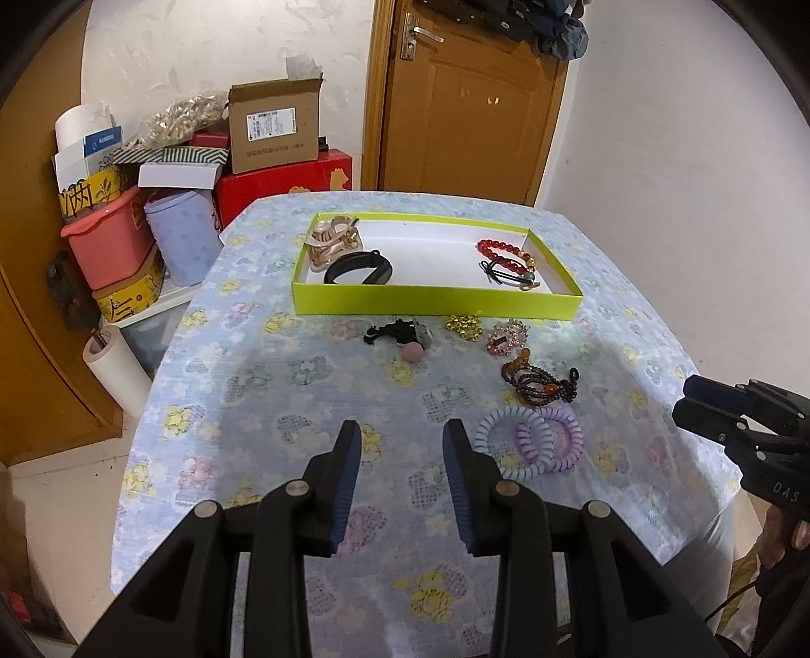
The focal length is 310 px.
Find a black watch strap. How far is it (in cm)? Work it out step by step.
Pixel: (361, 259)
Edges: (328, 267), (392, 267)
Size in the image = 392 - 328 = 64 px
Actual size: about 6.1 cm
Depth = focal length * actual size / size in the image = 310 * 6.1 / 64 = 29.5 cm
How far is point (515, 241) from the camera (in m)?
0.378
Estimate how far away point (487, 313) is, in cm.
27.5
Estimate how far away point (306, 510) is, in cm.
7.0
